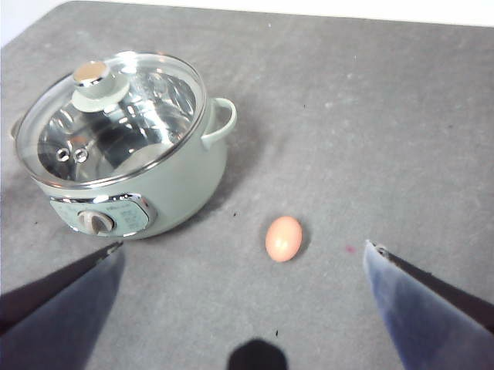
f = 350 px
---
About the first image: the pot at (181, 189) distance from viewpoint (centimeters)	42
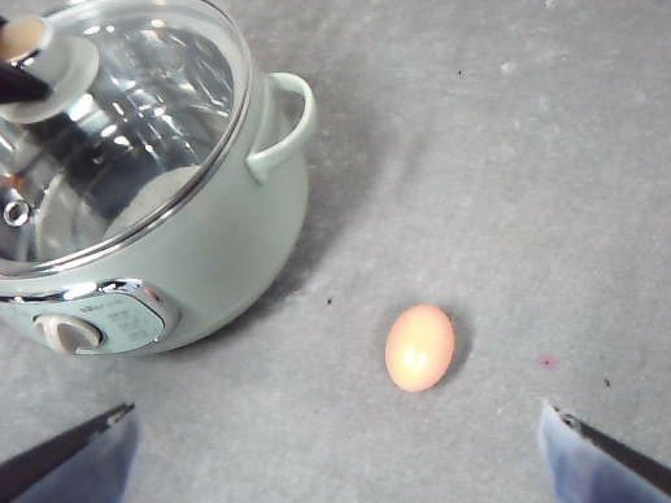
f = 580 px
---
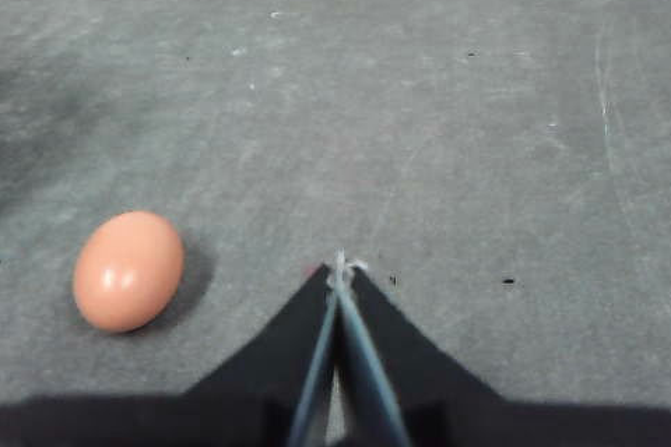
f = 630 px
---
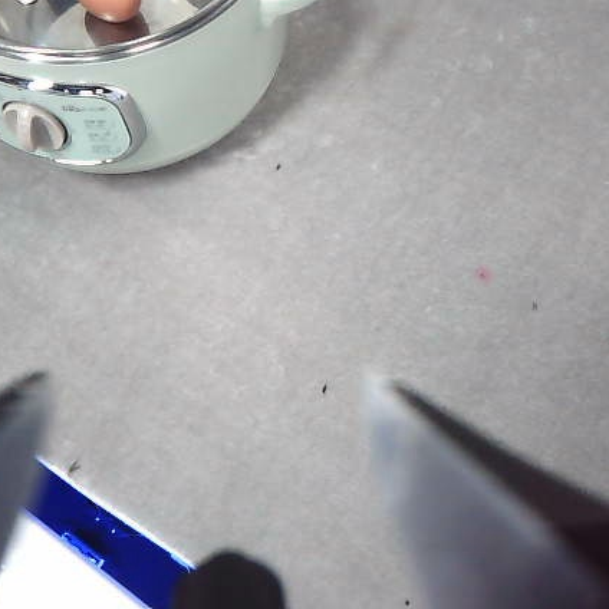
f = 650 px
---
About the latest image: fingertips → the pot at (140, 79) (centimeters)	27
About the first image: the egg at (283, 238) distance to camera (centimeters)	41
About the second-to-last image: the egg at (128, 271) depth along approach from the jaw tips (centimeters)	11
